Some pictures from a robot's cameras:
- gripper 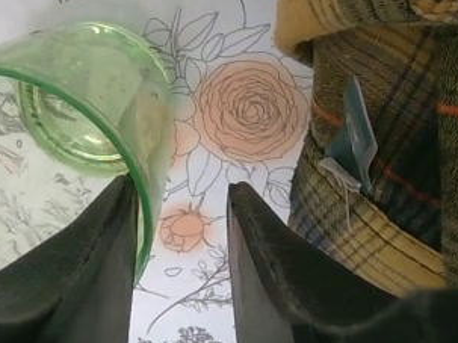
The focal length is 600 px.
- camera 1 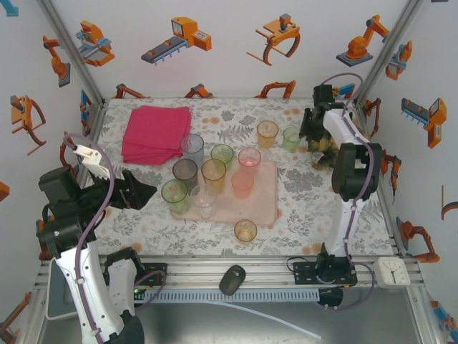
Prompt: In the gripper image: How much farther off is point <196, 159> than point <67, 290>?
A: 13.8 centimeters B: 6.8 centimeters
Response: A

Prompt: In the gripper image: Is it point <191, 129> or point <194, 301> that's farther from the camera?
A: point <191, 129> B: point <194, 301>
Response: B

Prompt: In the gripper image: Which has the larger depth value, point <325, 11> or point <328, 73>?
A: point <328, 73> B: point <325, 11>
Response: A

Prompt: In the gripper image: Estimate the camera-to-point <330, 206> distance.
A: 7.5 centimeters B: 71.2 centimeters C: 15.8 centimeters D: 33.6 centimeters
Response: C

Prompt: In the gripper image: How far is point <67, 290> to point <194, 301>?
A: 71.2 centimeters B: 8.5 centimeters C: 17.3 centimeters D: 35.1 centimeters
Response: C

